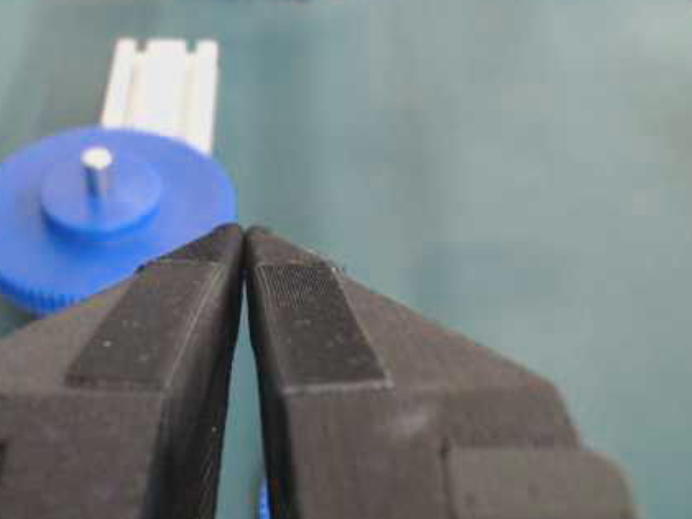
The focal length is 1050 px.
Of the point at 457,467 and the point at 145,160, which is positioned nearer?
the point at 457,467

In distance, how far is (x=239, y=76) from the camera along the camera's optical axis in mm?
669

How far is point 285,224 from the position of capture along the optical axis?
1.791 feet

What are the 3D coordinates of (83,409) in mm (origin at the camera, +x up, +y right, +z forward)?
(-13, -24, 93)

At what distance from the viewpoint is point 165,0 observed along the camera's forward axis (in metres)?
0.753

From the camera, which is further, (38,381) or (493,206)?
(493,206)

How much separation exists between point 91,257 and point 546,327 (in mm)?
212

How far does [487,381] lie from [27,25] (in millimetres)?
675

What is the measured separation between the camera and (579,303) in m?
0.513

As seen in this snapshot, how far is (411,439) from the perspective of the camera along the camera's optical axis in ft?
0.299

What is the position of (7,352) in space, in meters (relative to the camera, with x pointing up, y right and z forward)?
(-0.010, -0.035, 0.106)

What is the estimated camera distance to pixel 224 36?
0.712 m

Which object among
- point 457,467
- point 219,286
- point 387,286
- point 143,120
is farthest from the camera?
point 143,120

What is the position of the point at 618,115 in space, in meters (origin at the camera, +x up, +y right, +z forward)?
(0.089, 0.168, 0.656)

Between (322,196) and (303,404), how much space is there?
47.8 centimetres

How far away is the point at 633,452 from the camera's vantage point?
440 millimetres

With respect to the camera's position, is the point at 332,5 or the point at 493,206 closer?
the point at 493,206

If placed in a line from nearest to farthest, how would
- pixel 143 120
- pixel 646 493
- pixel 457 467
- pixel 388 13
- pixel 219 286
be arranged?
pixel 457 467
pixel 219 286
pixel 646 493
pixel 143 120
pixel 388 13

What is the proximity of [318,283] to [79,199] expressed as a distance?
0.349 m

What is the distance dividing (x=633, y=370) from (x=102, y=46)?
407mm

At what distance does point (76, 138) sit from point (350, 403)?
0.418 metres

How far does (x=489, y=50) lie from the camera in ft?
2.344

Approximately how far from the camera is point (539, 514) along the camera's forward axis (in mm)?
79
